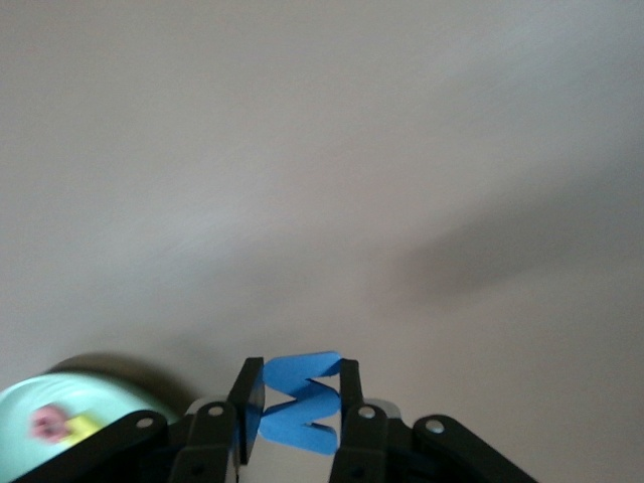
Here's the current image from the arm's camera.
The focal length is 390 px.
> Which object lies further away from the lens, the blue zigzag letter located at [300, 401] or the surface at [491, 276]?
The surface at [491, 276].
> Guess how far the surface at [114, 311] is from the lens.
287mm.
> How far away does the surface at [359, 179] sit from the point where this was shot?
236mm.
